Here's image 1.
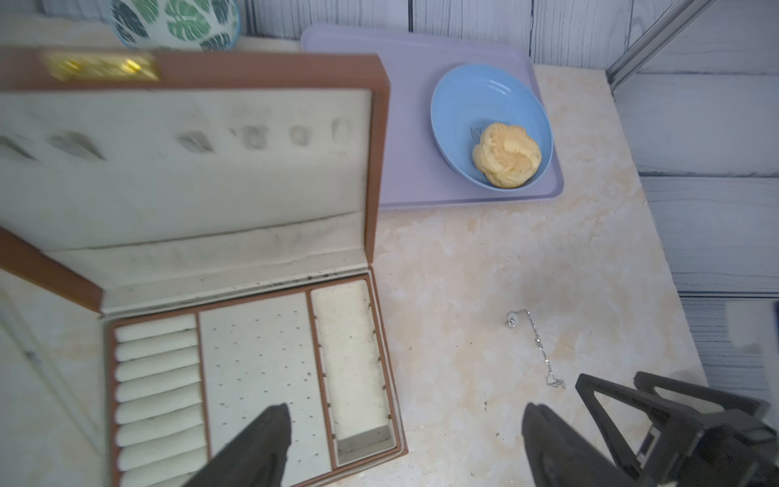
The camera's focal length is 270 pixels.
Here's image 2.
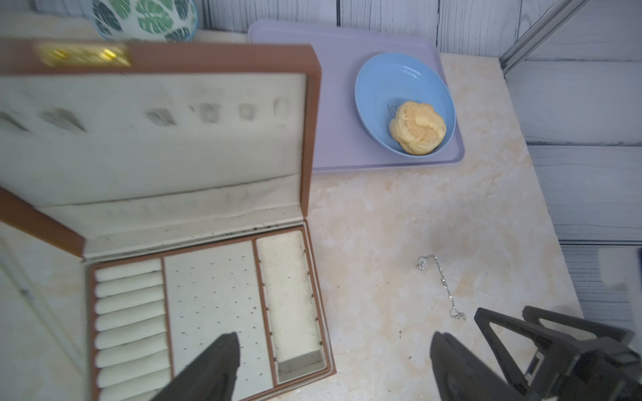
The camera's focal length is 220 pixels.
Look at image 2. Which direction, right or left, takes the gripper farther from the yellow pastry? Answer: Left
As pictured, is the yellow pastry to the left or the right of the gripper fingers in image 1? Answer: Right
